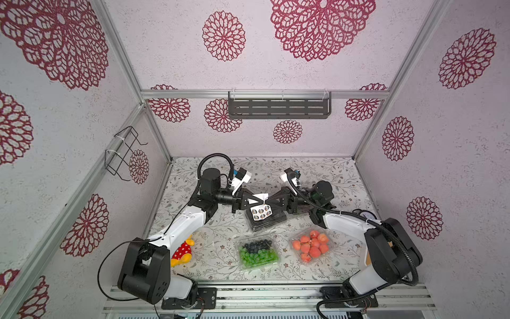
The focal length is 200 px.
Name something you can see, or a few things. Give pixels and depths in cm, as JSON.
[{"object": "green grape blueberry clamshell box", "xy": [256, 252], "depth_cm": 82.4}]
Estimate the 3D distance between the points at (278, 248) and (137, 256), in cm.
59.8
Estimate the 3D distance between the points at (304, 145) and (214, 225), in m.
0.710
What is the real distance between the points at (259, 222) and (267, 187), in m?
0.274
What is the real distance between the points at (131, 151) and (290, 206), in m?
0.697
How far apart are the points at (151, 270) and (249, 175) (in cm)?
36.6
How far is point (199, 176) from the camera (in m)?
0.626
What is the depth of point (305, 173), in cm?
116.5
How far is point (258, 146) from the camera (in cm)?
123.2
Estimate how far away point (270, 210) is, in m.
0.730
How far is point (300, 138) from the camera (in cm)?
118.4
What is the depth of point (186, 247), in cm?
83.2
